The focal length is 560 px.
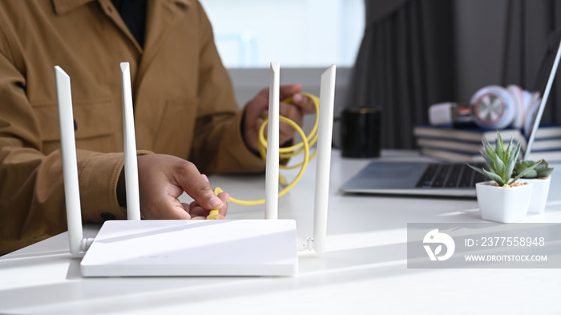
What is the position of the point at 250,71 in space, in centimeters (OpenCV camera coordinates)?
(-12, -34, 221)

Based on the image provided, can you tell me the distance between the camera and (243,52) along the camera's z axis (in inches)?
98.1

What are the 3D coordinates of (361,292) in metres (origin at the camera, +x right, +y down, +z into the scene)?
(0.06, 0.10, 0.41)

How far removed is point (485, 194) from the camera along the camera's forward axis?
0.64 m

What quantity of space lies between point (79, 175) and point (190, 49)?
0.61m

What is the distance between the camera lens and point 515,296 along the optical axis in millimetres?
400

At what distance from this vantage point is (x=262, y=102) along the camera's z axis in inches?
39.6

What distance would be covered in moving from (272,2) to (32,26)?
1603mm

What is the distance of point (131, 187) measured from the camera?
480 millimetres

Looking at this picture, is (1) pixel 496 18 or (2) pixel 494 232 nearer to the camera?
(2) pixel 494 232

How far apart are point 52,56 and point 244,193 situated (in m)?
0.42

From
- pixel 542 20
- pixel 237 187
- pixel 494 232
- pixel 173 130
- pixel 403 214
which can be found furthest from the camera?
pixel 542 20

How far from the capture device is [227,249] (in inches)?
17.8

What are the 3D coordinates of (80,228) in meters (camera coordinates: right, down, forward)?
(-0.17, 0.06, 0.47)

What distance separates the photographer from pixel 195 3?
1.25 m

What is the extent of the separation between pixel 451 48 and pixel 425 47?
92 mm

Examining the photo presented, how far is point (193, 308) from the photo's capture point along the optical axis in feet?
1.24

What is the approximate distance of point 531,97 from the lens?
1194mm

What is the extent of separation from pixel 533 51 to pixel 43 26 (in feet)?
4.72

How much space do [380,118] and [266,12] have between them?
1.27m

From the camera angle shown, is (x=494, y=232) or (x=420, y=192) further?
(x=420, y=192)

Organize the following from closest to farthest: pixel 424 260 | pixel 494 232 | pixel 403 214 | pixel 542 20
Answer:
1. pixel 424 260
2. pixel 494 232
3. pixel 403 214
4. pixel 542 20

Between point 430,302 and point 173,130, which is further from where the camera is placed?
point 173,130
